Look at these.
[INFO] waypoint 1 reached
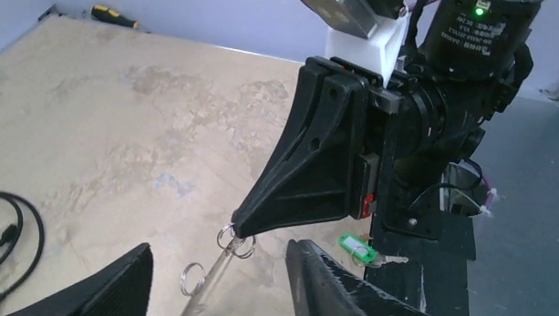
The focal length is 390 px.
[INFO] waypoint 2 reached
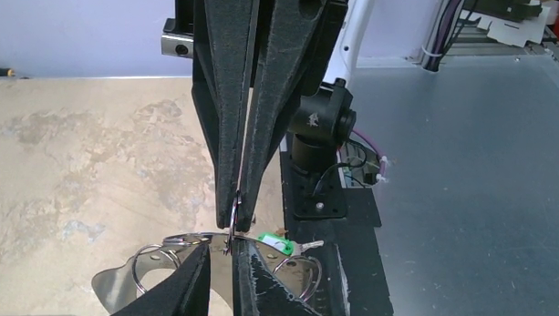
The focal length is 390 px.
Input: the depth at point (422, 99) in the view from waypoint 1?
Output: 11.0 inches
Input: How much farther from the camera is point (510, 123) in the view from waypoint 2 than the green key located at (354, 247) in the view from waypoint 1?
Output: 8.1 inches
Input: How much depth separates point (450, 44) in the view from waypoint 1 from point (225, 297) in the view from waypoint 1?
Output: 6.1 inches
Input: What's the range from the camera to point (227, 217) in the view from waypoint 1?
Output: 19.5 inches
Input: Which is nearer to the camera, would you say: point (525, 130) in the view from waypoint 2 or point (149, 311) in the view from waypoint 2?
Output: Point (149, 311) in the view from waypoint 2
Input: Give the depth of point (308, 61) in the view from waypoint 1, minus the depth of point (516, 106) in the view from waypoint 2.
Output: -17.3 inches
